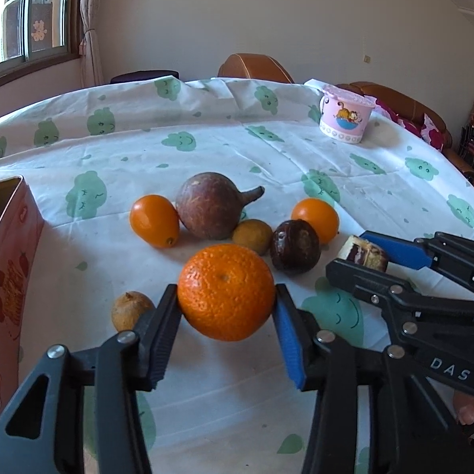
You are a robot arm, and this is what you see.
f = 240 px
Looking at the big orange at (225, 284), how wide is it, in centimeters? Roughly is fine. To fit around the big orange at (225, 284), the fingers should spread 4 centimeters.
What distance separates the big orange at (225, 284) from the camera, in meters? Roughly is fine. In this image, the depth of the big orange at (225, 284) is roughly 0.10 meters.
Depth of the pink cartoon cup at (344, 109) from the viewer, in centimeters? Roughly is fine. The pink cartoon cup at (344, 109) lies at roughly 34 centimeters from the camera.
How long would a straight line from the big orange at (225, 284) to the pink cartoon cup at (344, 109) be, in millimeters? The distance from the big orange at (225, 284) to the pink cartoon cup at (344, 109) is 383 millimeters.
